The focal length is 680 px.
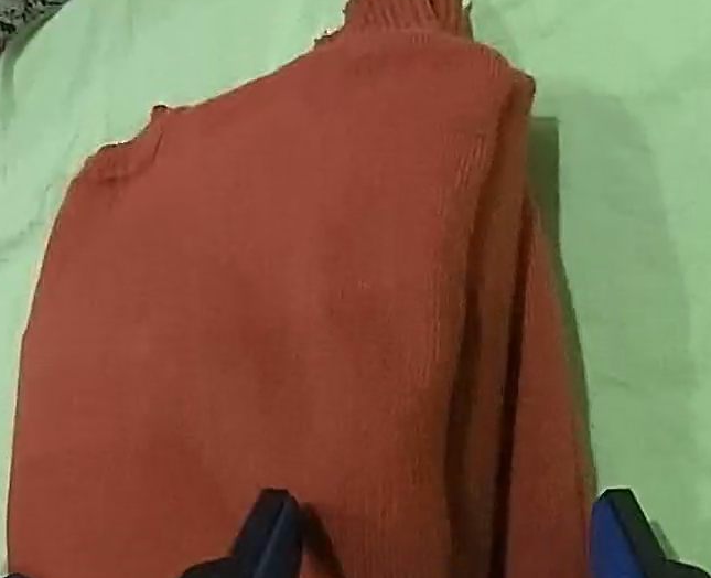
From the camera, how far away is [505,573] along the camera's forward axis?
13.0 cm

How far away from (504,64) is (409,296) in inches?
2.52

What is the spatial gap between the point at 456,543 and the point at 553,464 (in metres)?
0.027

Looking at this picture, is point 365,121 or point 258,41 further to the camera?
point 258,41

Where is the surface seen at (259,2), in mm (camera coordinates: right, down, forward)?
(-47, -133, 295)

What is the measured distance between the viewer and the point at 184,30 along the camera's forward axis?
32.8 cm

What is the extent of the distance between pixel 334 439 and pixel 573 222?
80 mm

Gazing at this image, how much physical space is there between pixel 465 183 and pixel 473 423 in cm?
5.1

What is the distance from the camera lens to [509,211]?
0.485 ft

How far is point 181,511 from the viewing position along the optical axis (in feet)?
0.535

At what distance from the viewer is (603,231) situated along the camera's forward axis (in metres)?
0.156

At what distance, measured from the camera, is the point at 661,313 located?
0.459ft

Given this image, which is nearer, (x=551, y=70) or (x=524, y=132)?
(x=524, y=132)

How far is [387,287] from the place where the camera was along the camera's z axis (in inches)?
5.59

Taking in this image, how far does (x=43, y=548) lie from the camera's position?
0.198 meters

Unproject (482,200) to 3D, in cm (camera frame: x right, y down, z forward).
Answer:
(2.7, -2.0, 14.5)

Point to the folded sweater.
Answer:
[286, 397]
